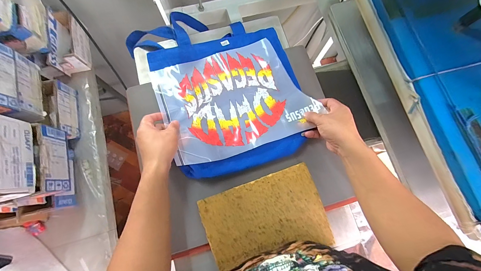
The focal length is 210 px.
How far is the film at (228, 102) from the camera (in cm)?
47.1
